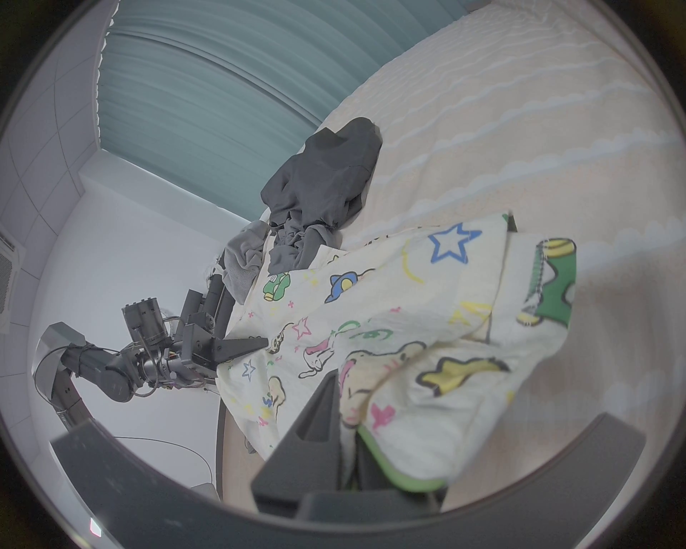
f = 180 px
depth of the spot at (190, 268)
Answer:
1.80 m.
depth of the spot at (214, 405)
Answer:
1.65 m.
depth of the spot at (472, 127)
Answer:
0.14 m.
